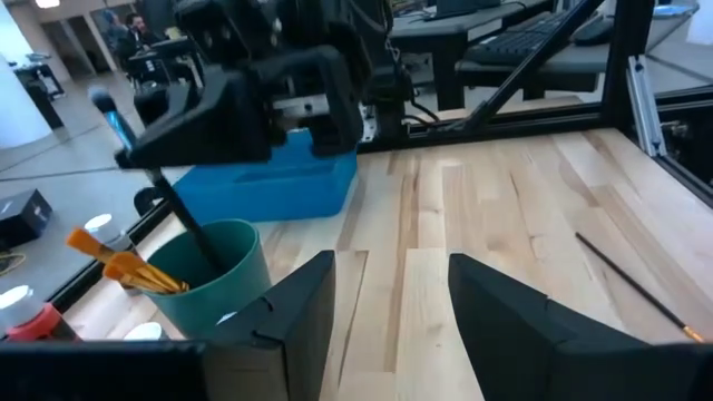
The distance between the camera and the spot at [71, 20] comes out to 486.3 cm.
The estimated distance from the spot at [95, 28] to the spot at [332, 243] is 626.1 cm.
The spot at [517, 49] is at a depth of 72.7 cm.
Along the camera's viewing axis, the spot at [332, 243] is 44.7 cm out.
A straight line from the spot at [104, 168] to the spot at [267, 37] would be 408.2 cm long.
